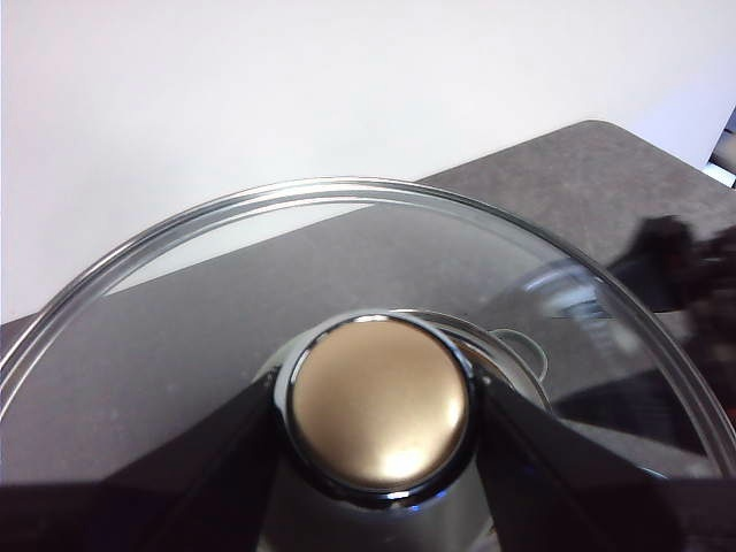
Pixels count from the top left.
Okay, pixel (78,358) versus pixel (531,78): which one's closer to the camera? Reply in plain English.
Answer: Going with pixel (78,358).
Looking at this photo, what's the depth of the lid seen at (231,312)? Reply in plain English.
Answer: 69.2 centimetres or so.
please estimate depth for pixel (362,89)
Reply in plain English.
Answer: I'd say 74.1 centimetres.
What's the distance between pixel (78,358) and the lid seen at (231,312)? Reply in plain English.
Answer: ~18.7 centimetres
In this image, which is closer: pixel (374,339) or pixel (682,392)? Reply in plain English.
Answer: Looks like pixel (374,339).
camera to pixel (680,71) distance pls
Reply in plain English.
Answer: Its depth is about 115.9 centimetres.
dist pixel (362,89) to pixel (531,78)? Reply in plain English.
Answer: Looks like 35.2 centimetres.
